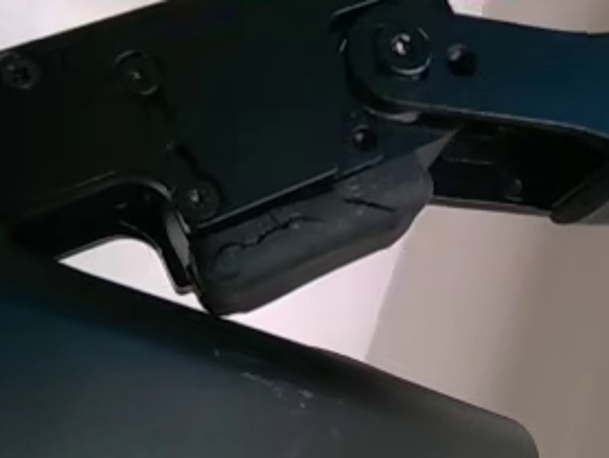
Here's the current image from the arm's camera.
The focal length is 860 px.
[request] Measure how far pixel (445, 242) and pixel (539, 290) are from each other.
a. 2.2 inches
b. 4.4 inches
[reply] b
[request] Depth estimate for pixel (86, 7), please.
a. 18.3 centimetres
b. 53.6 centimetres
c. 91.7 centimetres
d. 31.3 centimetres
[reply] d
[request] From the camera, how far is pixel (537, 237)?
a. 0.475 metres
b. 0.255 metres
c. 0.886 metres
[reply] c
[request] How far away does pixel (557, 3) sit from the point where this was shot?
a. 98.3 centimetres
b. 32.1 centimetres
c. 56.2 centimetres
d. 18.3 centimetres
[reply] a
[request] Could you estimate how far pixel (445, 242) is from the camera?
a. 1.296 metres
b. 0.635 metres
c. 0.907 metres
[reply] c
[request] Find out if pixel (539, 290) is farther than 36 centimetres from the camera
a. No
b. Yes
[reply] b
